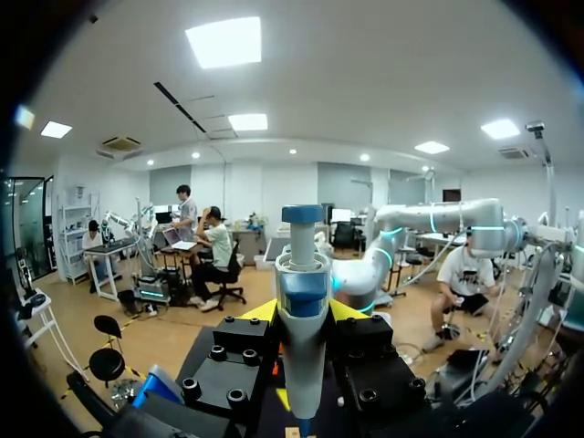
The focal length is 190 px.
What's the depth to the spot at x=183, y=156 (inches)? Maybe 154.0 in.
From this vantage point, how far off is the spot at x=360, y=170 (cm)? I'd estimate 560.0 cm.
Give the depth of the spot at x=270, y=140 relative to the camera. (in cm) The depth is 348.3 cm.
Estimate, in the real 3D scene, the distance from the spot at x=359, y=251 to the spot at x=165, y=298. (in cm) Roughly 459.6 cm.
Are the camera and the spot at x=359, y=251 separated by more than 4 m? Yes
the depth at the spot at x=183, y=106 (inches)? Depth: 72.1 in.
